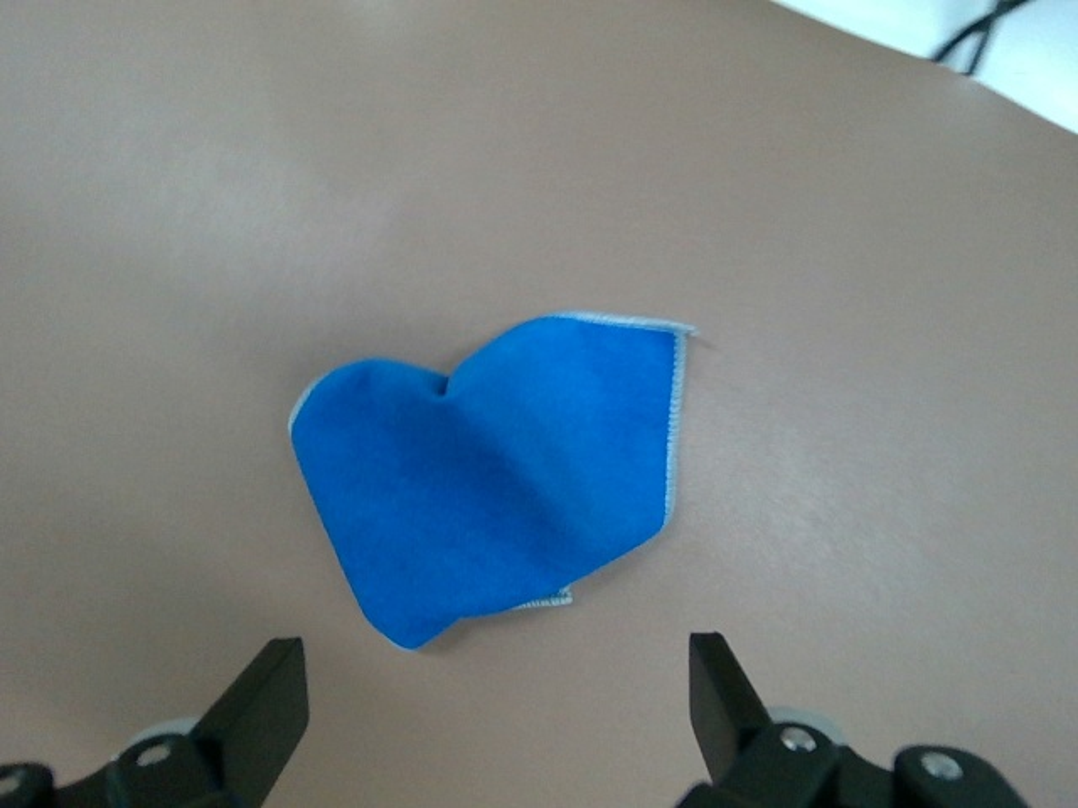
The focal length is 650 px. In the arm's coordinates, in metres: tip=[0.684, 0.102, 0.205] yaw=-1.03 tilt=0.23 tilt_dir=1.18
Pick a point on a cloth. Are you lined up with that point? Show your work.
Cloth: at (489, 478)
Going straight down, the gripper lands at: (569, 540)
Offset right in the picture ≈ -0.043 m
Offset up in the picture ≈ 0.034 m
Picture right, in the arm's axes = (cos(yaw), sin(yaw)) = (cos(-1.03), sin(-1.03)) = (0.515, -0.857)
Picture up, in the arm's axes = (-sin(yaw), cos(yaw)) = (0.857, 0.515)
Move = offset right * picture right + offset up * picture up = -0.043 * (0.515, -0.857) + 0.034 * (0.857, 0.515) = (0.007, 0.054) m
Goal = tip + move = (0.684, 0.102) + (0.007, 0.054) = (0.691, 0.156) m
Distance to move = sqrt(0.007^2 + 0.054^2) = 0.054 m
Lined up (within 0.02 m)? 0.054 >= 0.02, so no
